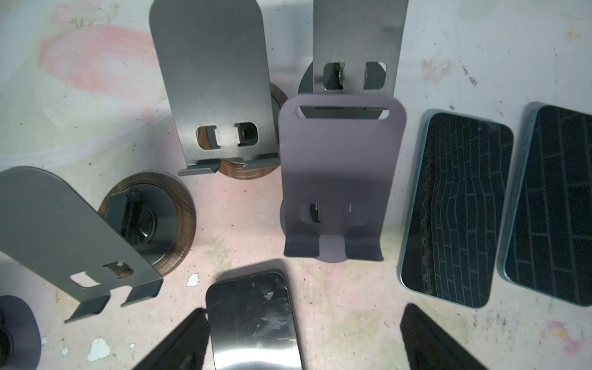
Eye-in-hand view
(1) Compute the depth of the spot at 371,224 in camera coordinates. (Unit: cm)
Solution: About 12.7 cm.
(2) Compute the depth of the spot at 45,69 in camera coordinates. (Unit: cm)
Solution: About 24.4 cm.
(3) Compute the depth of the spot at 58,329 in camera coordinates. (Unit: cm)
Solution: About 19.8 cm.
(4) Compute the depth of the spot at 269,235 in camera coordinates. (Unit: cm)
Solution: About 19.7 cm.
